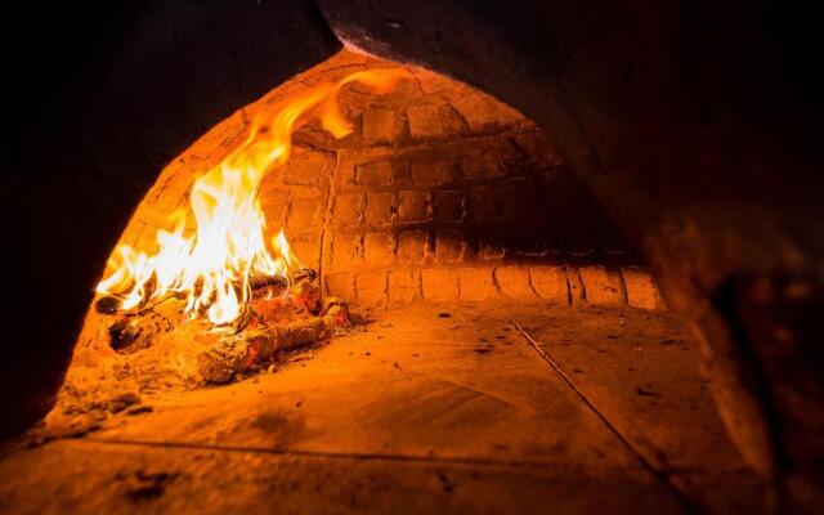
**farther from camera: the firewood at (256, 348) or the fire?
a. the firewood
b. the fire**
b.

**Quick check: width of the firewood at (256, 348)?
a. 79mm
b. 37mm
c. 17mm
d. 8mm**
a.

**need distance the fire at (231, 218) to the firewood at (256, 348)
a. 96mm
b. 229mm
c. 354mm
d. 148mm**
c.

